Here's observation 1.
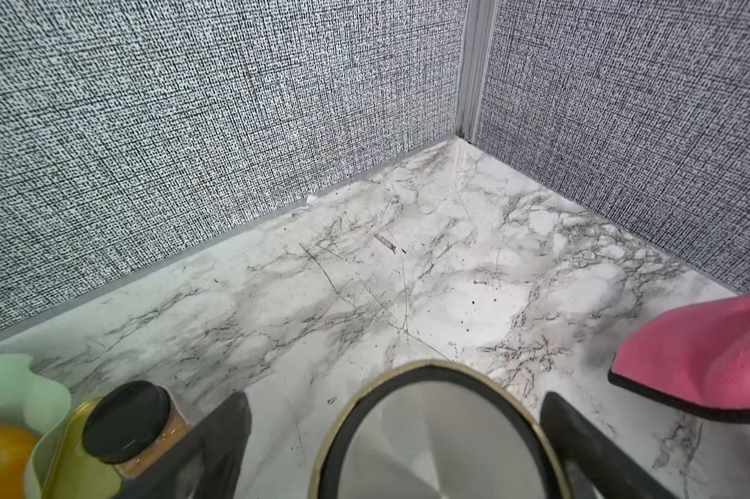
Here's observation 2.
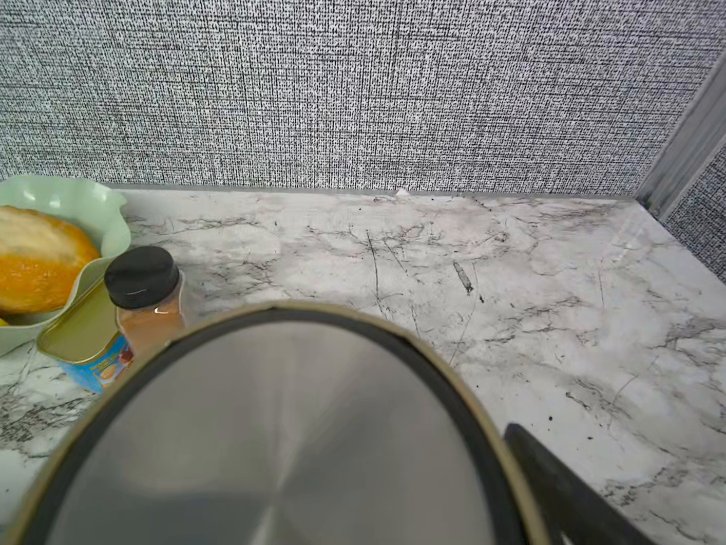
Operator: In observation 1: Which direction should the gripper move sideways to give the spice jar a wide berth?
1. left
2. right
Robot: 2
